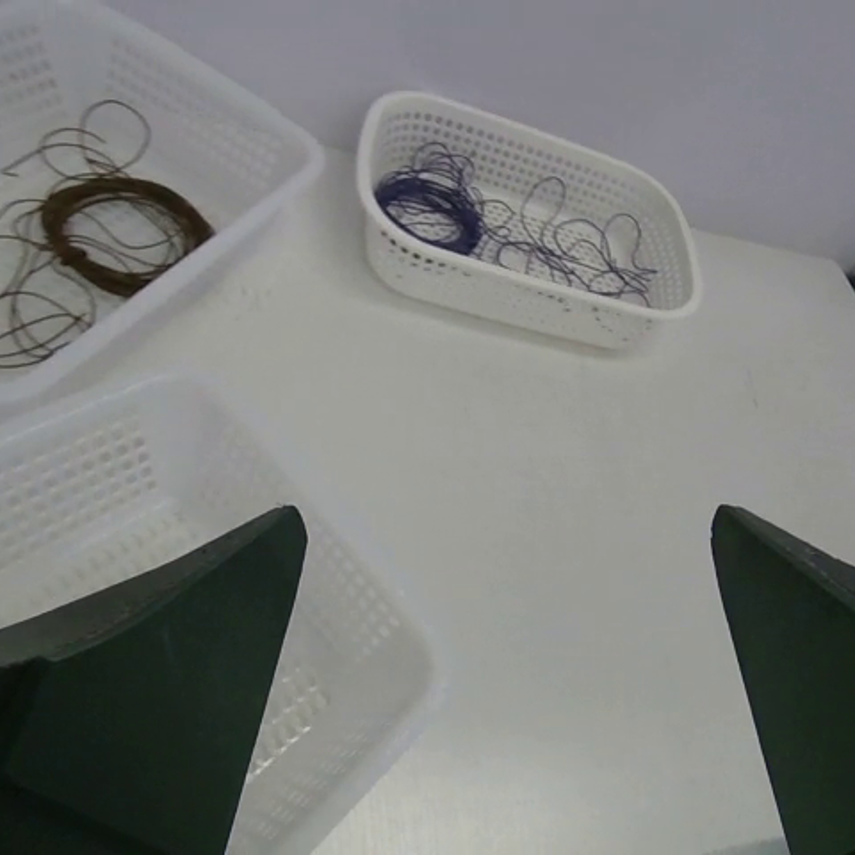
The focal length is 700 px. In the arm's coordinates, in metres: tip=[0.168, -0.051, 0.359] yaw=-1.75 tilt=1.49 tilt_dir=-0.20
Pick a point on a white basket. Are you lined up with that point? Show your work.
White basket: at (95, 488)
Where the gripper would land, going straight down: (323, 759)
Gap right in the image: about -0.160 m
Gap up in the image: about 0.145 m
Image right, in the arm's axes = (cos(yaw), sin(yaw)) = (cos(-1.75), sin(-1.75)) = (-0.178, -0.984)
Image up, in the arm's axes = (-sin(yaw), cos(yaw)) = (0.984, -0.178)
Move = gap right * image right + gap up * image up = -0.160 * (-0.178, -0.984) + 0.145 * (0.984, -0.178) = (0.171, 0.132) m
Goal = tip + move = (0.168, -0.051) + (0.171, 0.132) = (0.339, 0.081) m
Distance to move = sqrt(0.171^2 + 0.132^2) = 0.216 m
Lined up (within 0.02 m)? 0.216 >= 0.02, so no
